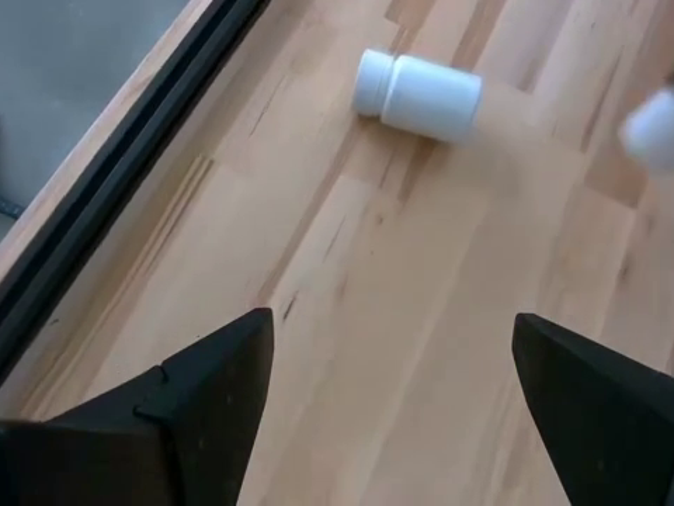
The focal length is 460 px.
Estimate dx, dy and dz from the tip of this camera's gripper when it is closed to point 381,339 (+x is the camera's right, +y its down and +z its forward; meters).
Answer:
(0.009, 0.027, 0.138)

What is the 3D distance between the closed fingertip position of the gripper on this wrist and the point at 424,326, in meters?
0.146

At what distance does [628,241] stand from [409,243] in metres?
0.140

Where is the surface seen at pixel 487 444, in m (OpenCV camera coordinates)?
(0.080, 0.101, 0.234)

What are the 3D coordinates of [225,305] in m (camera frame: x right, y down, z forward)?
(-0.059, 0.028, 0.246)

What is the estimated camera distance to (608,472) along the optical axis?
7.3 centimetres

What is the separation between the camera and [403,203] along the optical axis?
0.885 ft

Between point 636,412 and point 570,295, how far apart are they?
21.4cm

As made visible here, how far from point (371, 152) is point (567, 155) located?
129 millimetres

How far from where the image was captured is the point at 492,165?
28.1 centimetres

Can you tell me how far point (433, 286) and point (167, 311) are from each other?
14.5cm

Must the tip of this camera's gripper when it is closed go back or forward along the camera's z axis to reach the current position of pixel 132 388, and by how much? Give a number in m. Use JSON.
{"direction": "back", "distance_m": 0.041}

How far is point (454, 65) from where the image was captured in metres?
0.300

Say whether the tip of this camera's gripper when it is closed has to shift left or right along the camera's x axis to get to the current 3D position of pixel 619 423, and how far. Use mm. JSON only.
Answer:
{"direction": "right", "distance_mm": 30}

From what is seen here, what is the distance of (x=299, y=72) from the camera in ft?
0.952

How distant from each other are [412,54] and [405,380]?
20.9cm

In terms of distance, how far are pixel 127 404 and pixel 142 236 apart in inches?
8.19

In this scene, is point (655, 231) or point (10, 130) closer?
point (655, 231)

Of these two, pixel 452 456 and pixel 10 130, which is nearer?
pixel 452 456

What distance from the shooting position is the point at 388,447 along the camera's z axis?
23.1 cm

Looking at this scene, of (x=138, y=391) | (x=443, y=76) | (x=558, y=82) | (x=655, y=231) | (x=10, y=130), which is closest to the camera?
(x=138, y=391)

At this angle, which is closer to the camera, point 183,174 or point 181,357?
point 181,357

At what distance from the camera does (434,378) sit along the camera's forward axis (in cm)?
24.2

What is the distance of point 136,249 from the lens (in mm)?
252

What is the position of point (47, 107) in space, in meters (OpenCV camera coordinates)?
(-0.723, -0.363, 1.169)

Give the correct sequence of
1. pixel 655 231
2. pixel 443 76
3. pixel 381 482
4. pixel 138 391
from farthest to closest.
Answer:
pixel 655 231 → pixel 443 76 → pixel 381 482 → pixel 138 391

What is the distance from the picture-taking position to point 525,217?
0.273 meters
